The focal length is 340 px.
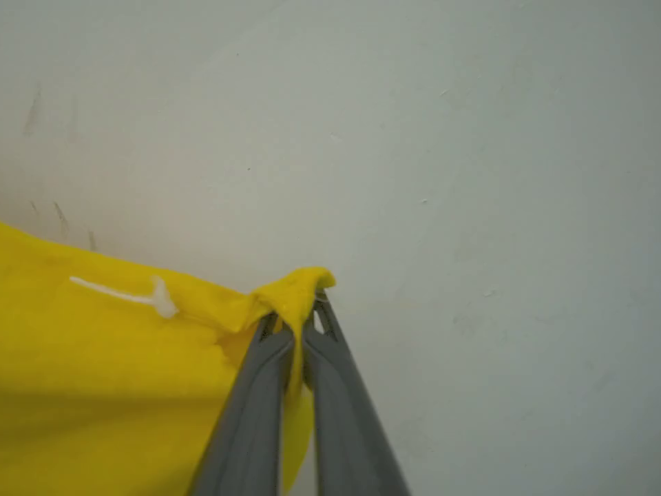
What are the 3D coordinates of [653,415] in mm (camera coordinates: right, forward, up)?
(321, 351, -166)

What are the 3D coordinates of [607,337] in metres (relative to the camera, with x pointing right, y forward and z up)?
(0.226, 0.292, -0.073)

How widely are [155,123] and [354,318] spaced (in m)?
0.17

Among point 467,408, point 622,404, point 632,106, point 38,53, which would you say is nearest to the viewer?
point 38,53

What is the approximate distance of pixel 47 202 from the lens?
0.573ft

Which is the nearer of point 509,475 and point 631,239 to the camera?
point 631,239

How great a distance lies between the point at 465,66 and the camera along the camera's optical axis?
18.9 centimetres

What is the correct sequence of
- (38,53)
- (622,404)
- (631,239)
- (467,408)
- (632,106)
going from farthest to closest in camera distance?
(622,404)
(467,408)
(631,239)
(632,106)
(38,53)

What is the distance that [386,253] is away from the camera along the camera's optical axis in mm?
225

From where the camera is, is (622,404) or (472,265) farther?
(622,404)

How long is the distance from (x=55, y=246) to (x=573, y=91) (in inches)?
12.30

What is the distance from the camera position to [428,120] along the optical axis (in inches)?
7.72

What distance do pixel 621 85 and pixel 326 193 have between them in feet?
0.62

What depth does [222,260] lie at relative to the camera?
207mm

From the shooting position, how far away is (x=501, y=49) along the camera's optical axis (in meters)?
0.19

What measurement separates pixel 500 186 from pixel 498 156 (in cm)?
2.0

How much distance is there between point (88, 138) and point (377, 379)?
25.2 centimetres

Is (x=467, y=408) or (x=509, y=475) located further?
(x=509, y=475)

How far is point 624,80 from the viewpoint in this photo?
20.9 centimetres

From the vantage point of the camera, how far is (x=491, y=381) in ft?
0.95

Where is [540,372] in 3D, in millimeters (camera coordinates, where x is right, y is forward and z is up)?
(174, 295, -104)

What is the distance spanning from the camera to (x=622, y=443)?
36.2 centimetres

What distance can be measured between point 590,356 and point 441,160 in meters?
0.23
